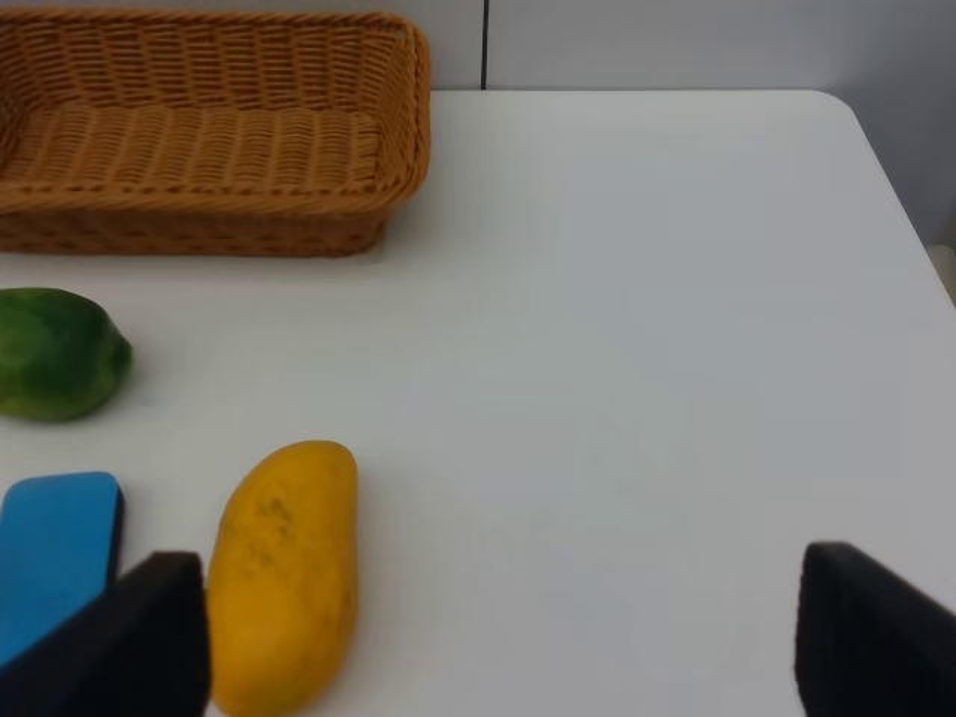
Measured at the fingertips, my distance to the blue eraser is 0.341 m.
